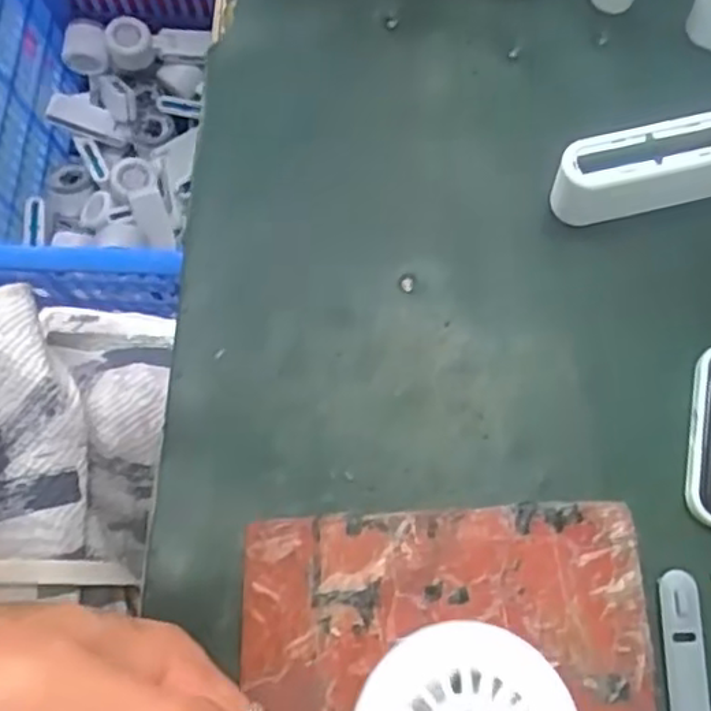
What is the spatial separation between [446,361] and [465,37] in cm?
15.2

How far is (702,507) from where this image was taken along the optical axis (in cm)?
29.0

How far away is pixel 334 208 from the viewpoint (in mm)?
323

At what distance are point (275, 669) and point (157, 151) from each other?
868 millimetres

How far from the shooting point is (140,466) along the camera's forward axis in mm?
462

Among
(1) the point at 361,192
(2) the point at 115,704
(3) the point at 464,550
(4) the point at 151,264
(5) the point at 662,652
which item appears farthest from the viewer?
(4) the point at 151,264

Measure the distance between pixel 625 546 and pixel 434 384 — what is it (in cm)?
9.5

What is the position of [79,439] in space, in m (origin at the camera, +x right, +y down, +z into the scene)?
(-0.148, 0.044, 0.446)

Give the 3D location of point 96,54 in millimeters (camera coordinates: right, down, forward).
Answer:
(-339, -400, 1019)

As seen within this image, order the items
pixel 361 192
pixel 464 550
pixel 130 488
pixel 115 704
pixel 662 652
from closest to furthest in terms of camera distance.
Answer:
pixel 115 704
pixel 464 550
pixel 662 652
pixel 361 192
pixel 130 488

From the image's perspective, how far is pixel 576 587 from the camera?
252 millimetres

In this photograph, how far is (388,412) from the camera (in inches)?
12.10

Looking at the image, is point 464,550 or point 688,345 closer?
point 464,550

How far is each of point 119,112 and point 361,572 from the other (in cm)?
96.8

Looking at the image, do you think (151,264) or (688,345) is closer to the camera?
(688,345)

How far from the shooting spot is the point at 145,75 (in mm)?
1034

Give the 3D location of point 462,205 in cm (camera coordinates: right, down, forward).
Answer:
(4.7, -6.5, 32.5)

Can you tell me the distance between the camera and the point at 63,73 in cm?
107.2

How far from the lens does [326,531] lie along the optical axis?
260mm

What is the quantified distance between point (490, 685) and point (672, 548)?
0.415 ft

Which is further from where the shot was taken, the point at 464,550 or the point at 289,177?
the point at 289,177

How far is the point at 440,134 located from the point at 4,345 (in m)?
0.270

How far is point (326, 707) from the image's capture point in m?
0.247
